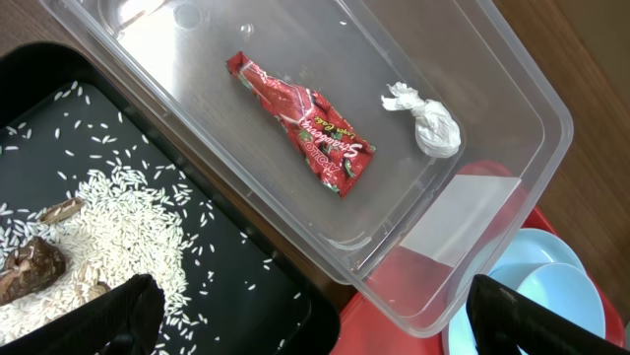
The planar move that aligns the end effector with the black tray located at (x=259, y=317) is 4 centimetres left and 13 centimetres down.
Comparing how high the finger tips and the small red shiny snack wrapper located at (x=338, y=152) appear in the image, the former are lower.
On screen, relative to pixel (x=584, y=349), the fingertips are higher.
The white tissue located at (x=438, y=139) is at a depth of 27 centimetres.
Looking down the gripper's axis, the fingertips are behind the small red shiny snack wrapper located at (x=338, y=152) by 17 centimetres.
